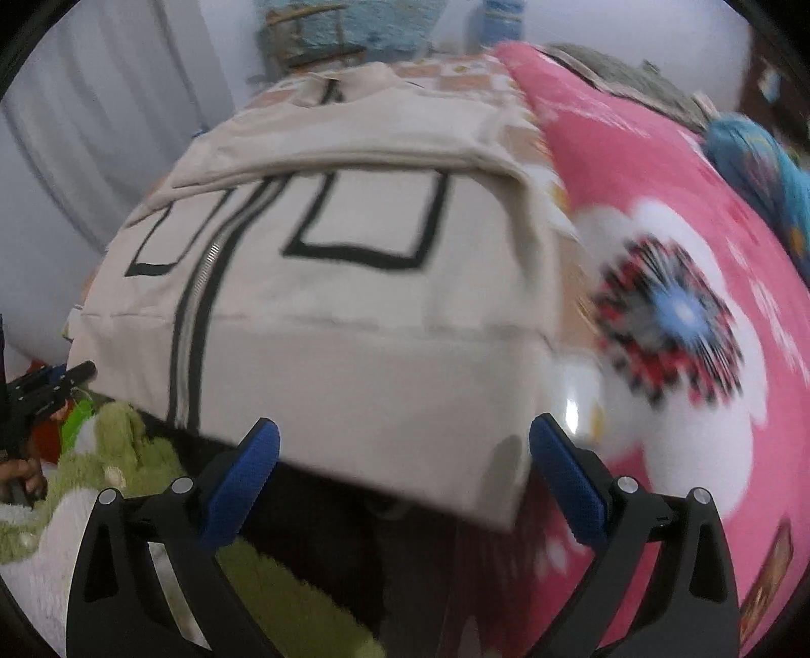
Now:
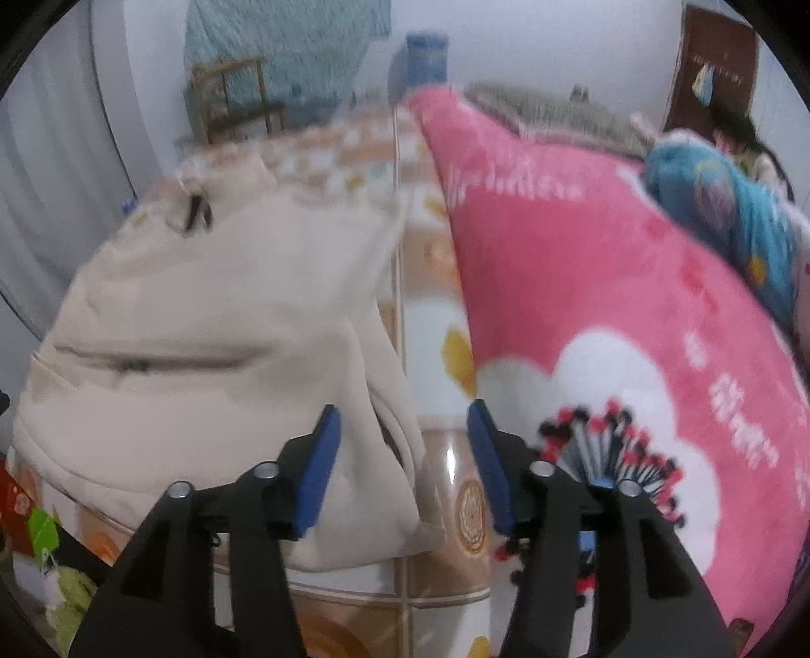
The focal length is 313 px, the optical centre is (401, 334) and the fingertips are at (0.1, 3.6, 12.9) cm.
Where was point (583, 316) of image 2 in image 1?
[650, 192]
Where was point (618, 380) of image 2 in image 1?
[679, 234]
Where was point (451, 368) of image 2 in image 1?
[556, 201]
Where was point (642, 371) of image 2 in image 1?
[696, 239]
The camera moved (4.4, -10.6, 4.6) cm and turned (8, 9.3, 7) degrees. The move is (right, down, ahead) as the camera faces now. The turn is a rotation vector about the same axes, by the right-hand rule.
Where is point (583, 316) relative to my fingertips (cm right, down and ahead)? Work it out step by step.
Match in image 1: (650, 192)
Lens distortion: too large to triangulate
Depth by eye: about 19.1 cm
Right of the camera: about 12.7 cm
Down from the camera: about -1.3 cm
From the fingertips = (right, down, depth) - fingertips = (12.7, -1.3, 19.1) - (0.1, 3.6, 12.9) = (12.6, -4.9, 6.2) cm
Would closing now pinch that exact spot? no
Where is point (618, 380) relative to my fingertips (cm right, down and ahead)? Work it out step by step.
Match in image 1: (679, 234)
Lens distortion: too large to triangulate
Depth by eye: about 16.0 cm
Right of the camera: about 13.6 cm
Down from the camera: about 2.9 cm
From the fingertips = (right, down, depth) - fingertips = (13.6, 2.9, 16.0) - (0.1, 3.6, 12.9) = (13.5, -0.7, 3.1) cm
Would closing now pinch that exact spot? no
